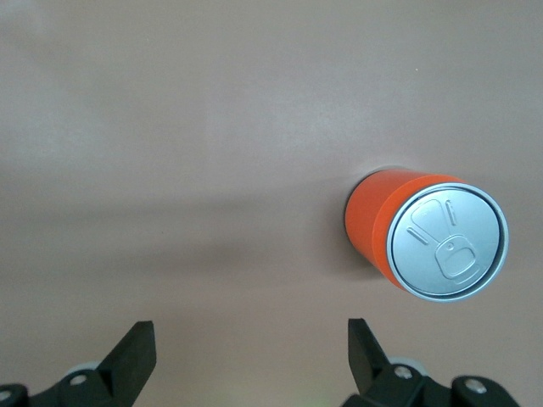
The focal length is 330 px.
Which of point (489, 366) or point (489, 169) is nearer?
point (489, 169)

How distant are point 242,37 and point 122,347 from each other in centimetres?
56.1

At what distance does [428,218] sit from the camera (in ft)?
1.41

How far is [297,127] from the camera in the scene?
1.989ft

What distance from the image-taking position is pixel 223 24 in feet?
1.90

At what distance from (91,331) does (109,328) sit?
0.04m

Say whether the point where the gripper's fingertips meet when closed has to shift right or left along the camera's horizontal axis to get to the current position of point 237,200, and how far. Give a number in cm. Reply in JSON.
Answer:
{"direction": "left", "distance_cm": 5.7}

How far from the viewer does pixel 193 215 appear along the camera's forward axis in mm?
628

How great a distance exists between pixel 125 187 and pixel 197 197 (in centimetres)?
13.5

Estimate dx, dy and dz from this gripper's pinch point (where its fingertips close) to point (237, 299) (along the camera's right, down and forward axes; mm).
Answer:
(-60, 130, 492)

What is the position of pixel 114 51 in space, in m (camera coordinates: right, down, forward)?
(-0.284, -0.275, 0.581)

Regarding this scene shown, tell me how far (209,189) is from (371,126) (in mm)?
323

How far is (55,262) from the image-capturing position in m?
0.64

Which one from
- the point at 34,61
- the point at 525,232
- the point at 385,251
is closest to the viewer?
the point at 385,251

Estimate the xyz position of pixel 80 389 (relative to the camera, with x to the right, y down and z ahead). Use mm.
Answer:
(-62, 59, 105)

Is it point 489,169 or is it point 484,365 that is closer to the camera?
point 489,169

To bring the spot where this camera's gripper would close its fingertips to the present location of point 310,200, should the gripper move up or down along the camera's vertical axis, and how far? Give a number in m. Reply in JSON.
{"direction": "up", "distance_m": 0.068}

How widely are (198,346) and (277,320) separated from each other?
0.17m

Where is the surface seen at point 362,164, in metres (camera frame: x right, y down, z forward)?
(0.168, -0.077, 0.618)

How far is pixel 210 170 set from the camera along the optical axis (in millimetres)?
616

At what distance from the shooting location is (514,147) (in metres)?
0.62

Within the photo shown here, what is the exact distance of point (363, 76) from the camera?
59.4 centimetres

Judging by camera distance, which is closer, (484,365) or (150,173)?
(150,173)

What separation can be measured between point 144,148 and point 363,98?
41.4 cm

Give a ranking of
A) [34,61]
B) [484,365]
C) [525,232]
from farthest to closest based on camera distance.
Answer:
[484,365] > [525,232] > [34,61]

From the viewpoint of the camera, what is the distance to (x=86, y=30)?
57.5 centimetres

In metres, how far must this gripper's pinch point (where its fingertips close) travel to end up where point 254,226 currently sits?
0.47
